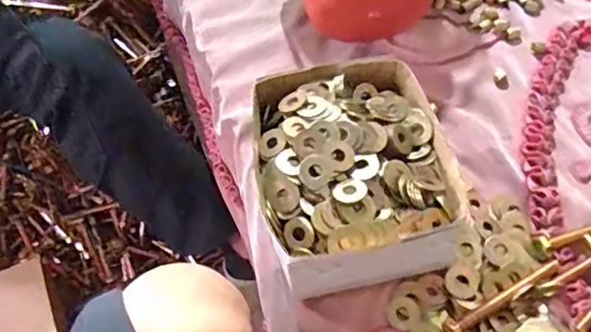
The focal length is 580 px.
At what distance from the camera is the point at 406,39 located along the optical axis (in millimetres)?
618

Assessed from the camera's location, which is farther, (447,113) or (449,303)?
(447,113)

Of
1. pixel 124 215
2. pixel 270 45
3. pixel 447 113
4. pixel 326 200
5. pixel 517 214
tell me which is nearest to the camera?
pixel 326 200

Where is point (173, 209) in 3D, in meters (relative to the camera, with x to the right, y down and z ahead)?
(-0.200, 0.072, 0.951)

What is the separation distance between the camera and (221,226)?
0.957 m

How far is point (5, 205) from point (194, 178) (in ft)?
1.037

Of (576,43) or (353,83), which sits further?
(576,43)

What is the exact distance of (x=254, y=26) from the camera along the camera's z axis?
620 millimetres

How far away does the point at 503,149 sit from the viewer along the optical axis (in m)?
0.510

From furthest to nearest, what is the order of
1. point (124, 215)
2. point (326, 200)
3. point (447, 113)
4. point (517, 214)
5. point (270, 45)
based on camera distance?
point (124, 215) > point (270, 45) > point (447, 113) > point (517, 214) > point (326, 200)

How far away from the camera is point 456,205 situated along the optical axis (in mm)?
418

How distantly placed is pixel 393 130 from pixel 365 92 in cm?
5.7

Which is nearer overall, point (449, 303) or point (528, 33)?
point (449, 303)

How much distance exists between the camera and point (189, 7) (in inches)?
25.74

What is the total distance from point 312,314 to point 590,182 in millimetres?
263

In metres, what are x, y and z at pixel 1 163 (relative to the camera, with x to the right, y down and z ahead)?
(-0.477, -0.004, 0.936)

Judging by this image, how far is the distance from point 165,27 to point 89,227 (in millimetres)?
346

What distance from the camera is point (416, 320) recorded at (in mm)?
427

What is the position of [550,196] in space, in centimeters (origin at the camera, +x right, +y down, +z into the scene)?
(20.7, 2.5, 47.2)

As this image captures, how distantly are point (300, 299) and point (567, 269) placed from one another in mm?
205

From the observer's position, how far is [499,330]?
0.425m

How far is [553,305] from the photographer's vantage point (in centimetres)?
43.8

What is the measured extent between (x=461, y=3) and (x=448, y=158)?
0.256 meters
